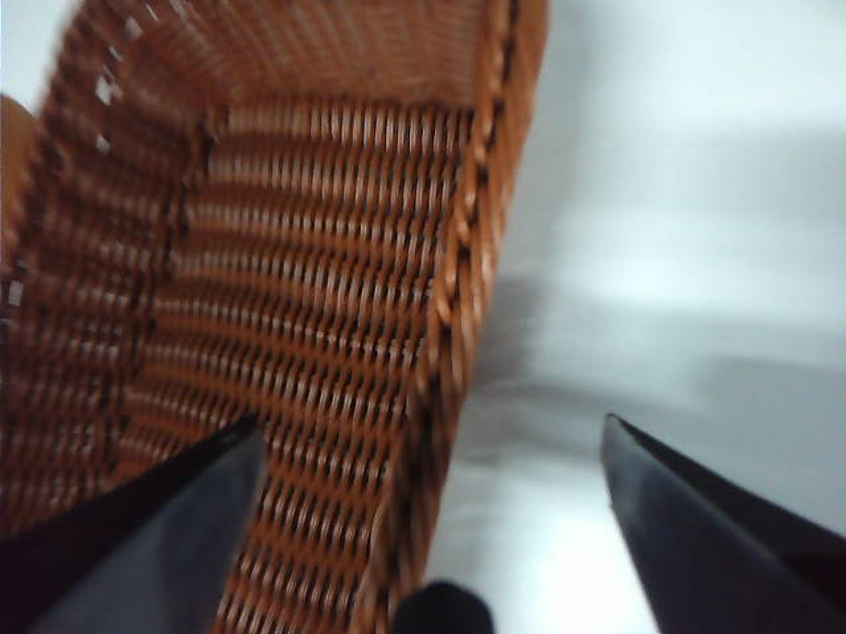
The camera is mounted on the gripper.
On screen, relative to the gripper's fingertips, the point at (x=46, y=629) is lower.
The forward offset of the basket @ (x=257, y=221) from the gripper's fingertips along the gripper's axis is 14.5 centimeters.
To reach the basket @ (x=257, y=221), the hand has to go left.
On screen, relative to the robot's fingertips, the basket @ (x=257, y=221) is higher.
